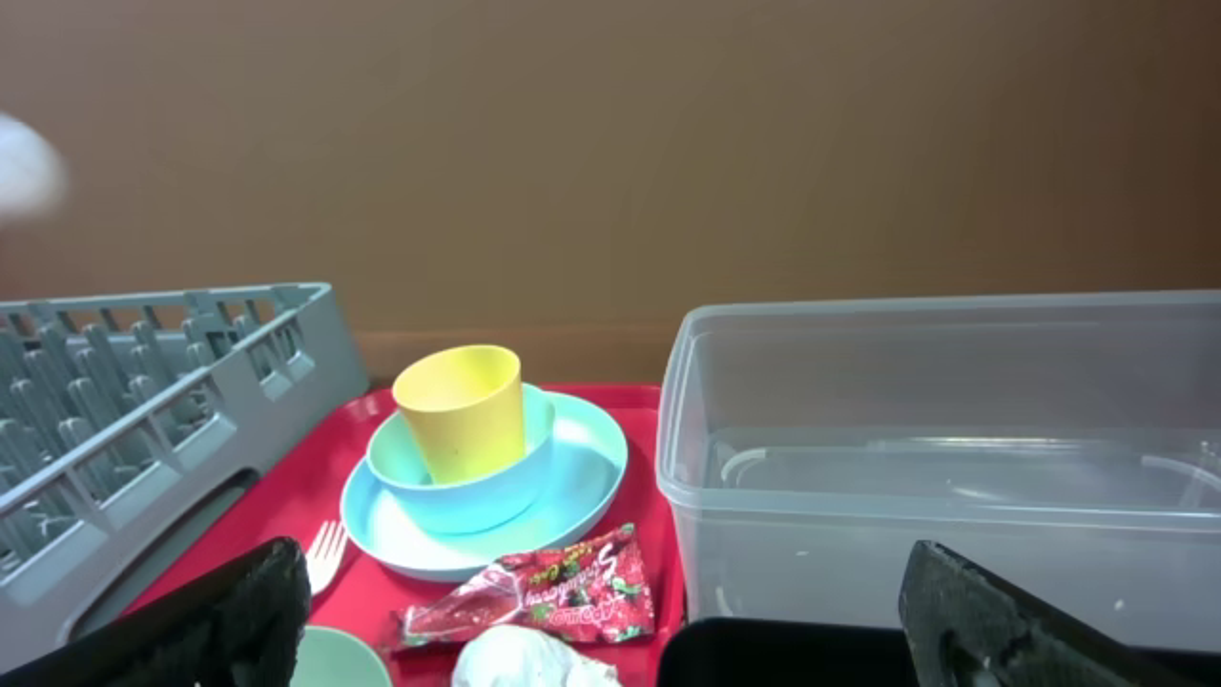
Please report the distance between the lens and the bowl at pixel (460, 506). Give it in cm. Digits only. 34.5
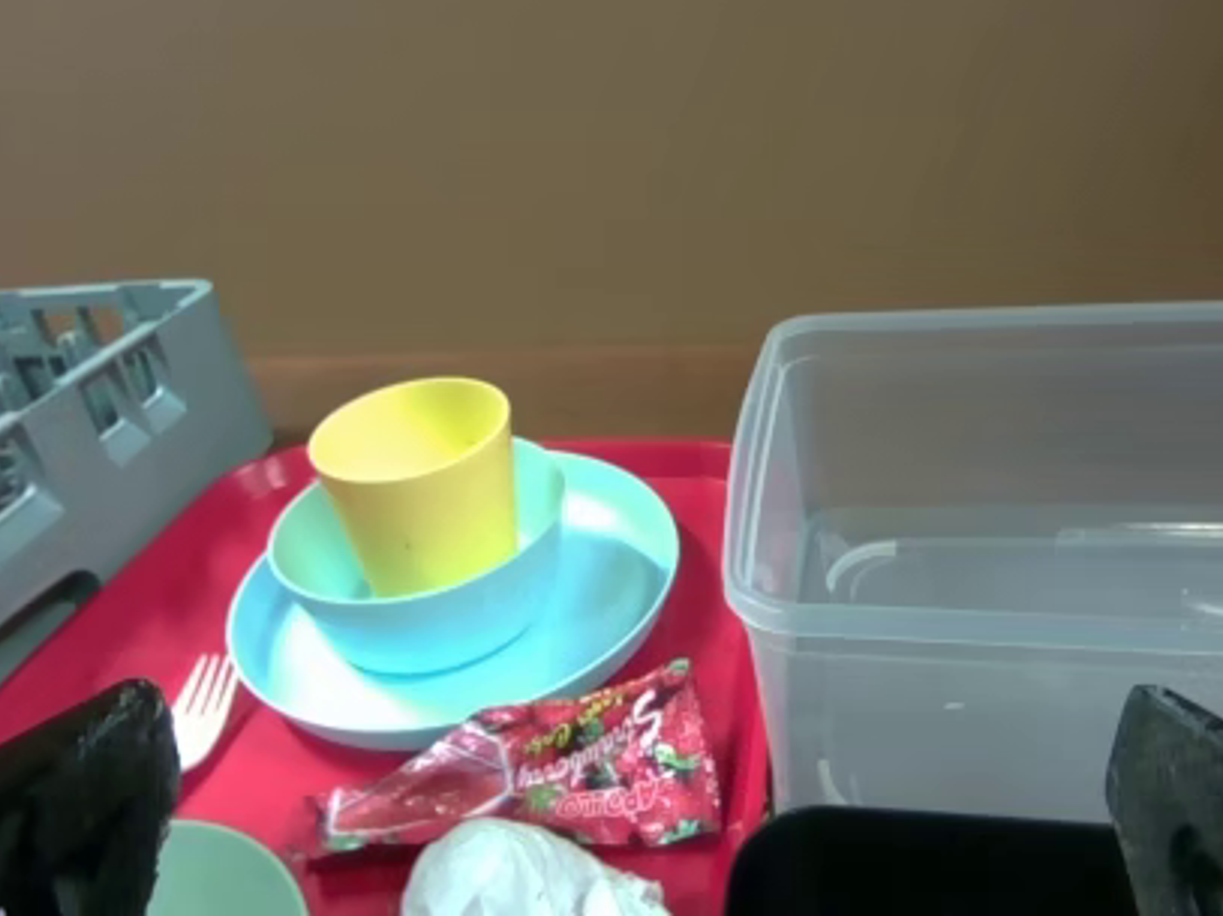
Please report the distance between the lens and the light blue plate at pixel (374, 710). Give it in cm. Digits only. 34.8
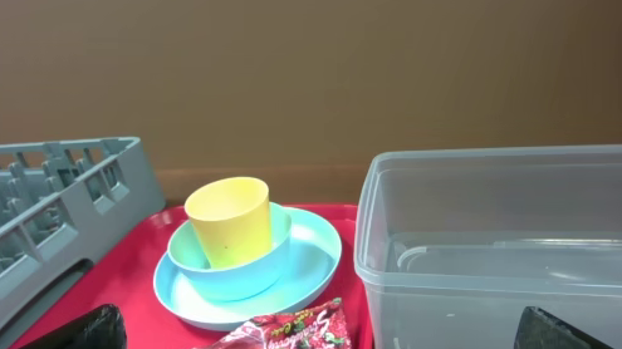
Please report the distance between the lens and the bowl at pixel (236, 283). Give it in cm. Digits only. 34.6
